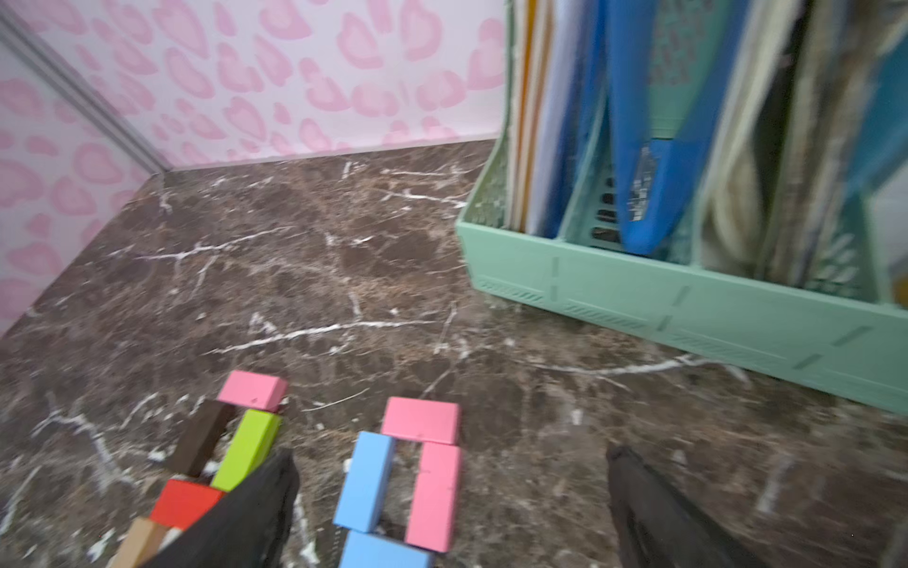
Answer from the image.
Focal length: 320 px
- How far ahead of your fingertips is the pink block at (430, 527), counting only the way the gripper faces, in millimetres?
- Approximately 64 millimetres
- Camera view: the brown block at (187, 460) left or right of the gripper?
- Left
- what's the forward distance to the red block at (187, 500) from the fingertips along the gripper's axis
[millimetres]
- Approximately 99 millimetres
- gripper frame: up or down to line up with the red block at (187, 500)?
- Down
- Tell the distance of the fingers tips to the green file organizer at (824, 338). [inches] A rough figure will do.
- Approximately 9 inches
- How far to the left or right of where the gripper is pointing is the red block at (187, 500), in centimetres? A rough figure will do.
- Left by 22 centimetres
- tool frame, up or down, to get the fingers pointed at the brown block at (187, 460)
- Down
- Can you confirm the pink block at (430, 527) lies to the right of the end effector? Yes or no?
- No
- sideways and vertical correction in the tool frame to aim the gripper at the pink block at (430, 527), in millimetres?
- Left by 15 millimetres / down by 149 millimetres
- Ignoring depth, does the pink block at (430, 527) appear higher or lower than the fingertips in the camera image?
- Lower
